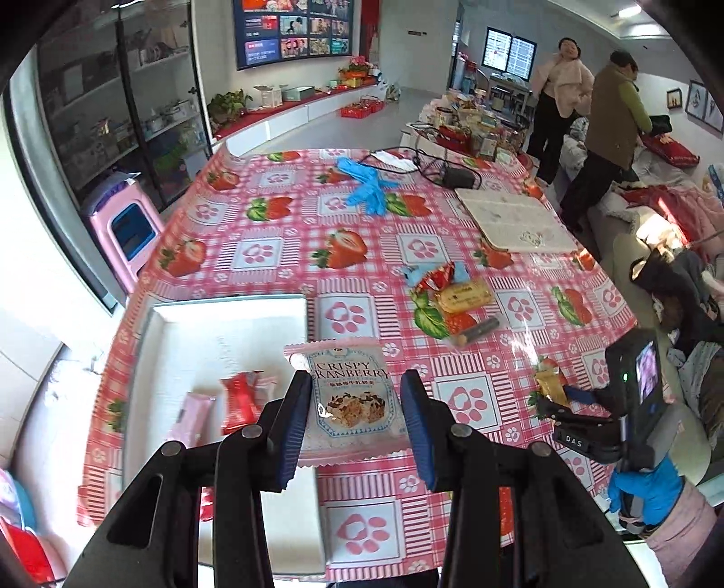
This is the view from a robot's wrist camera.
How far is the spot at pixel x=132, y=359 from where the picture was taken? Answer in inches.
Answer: Maybe 10.3 inches.
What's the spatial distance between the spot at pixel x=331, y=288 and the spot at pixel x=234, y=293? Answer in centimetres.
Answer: About 13.4 centimetres, straight-line.
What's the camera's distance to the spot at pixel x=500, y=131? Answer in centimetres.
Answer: Looks like 108.5 centimetres.
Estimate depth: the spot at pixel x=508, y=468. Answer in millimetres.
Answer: It's 63 millimetres away.
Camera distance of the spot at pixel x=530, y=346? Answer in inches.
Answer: Roughly 12.7 inches from the viewpoint.
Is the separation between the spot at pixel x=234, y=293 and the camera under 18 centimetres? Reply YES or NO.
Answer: NO
